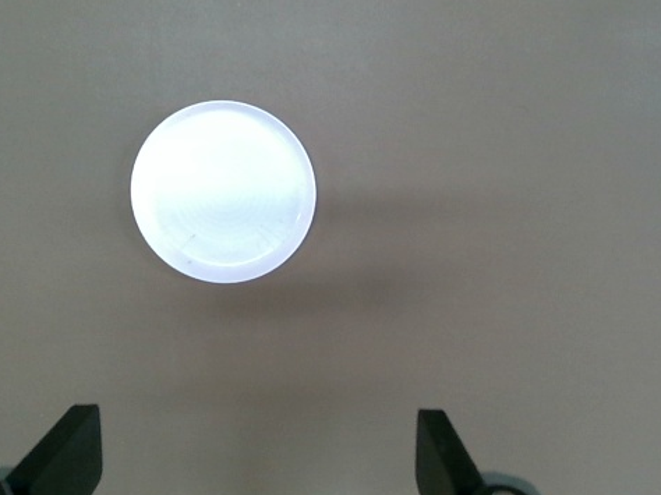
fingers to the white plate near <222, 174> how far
roughly 0.407 m

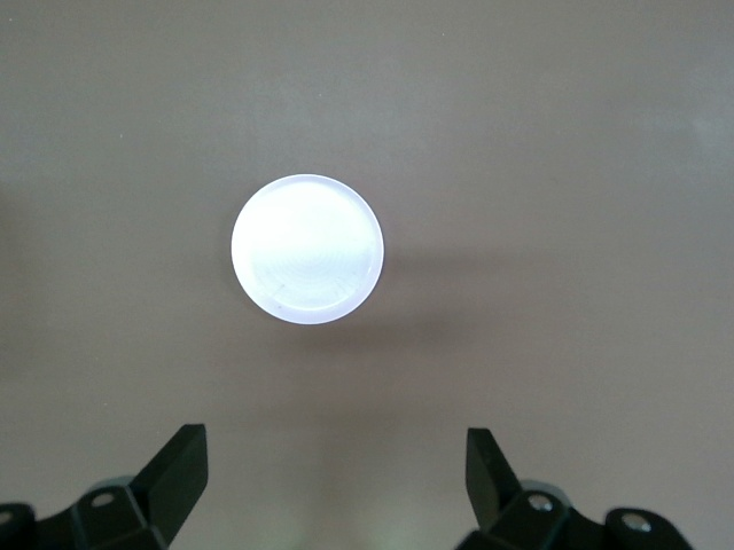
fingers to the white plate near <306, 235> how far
roughly 0.407 m

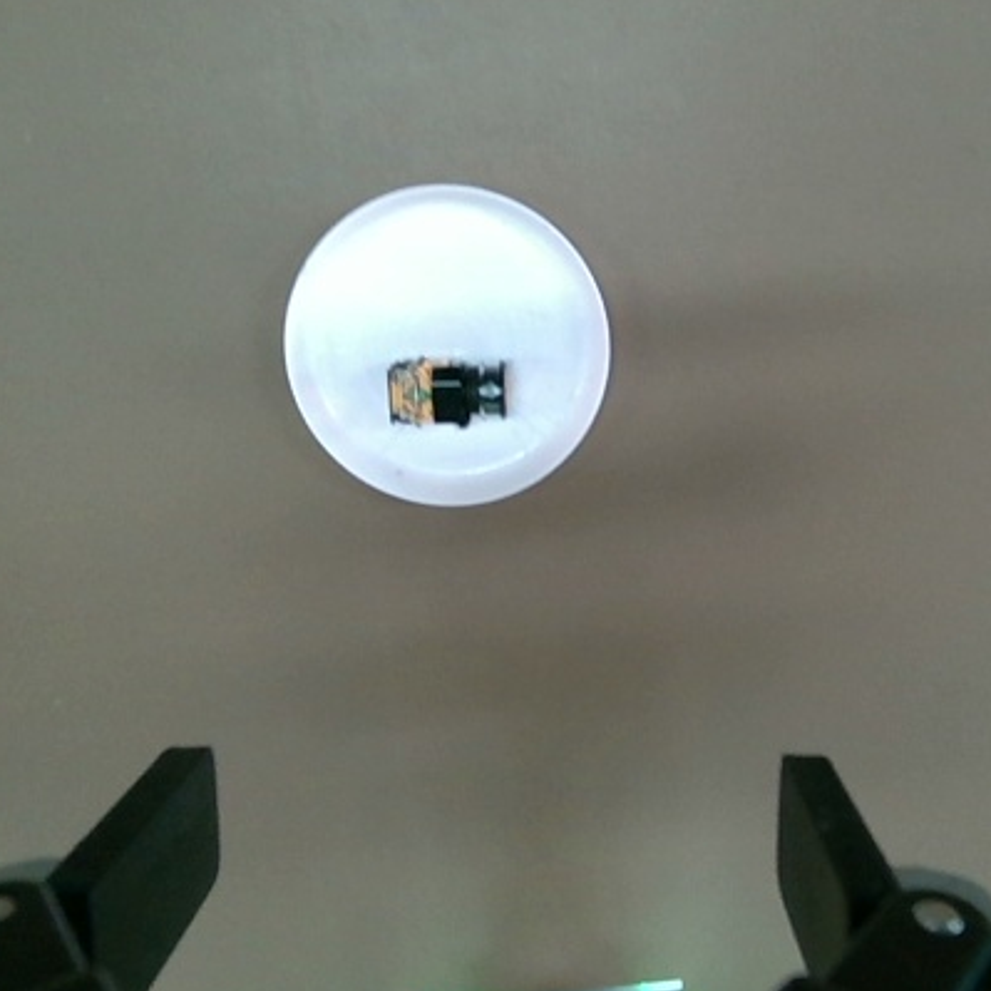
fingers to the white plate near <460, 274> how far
roughly 0.416 m

